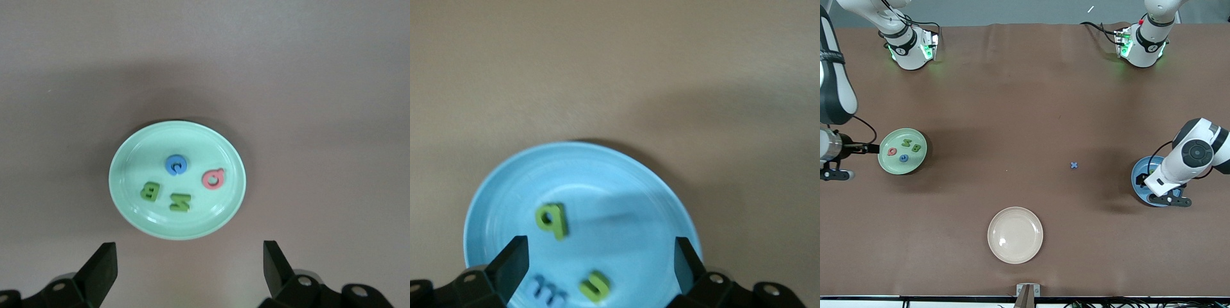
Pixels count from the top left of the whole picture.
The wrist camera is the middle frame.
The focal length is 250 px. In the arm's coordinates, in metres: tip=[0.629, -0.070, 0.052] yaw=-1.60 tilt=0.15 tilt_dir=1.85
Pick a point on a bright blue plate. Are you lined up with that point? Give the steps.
Bright blue plate: at (621, 189)
Where the gripper would land: (613, 221)
Offset right in the image ≈ 0.008 m
Offset up in the image ≈ 0.029 m
Image right, in the arm's axes = (cos(yaw), sin(yaw)) = (cos(-1.60), sin(-1.60)) = (-0.029, -1.000)
Image up, in the arm's axes = (-sin(yaw), cos(yaw)) = (1.000, -0.029)
Move = offset right × image right + offset up × image up = 0.008 × (-0.029, -1.000) + 0.029 × (1.000, -0.029) = (0.029, -0.009) m
Target = tip + move = (0.629, -0.070) + (0.029, -0.009) = (0.658, -0.079) m
Length of the move = √(0.029² + (-0.009)²) = 0.030 m
Lined up (within 0.02 m)? 0.030 ≥ 0.02, so no
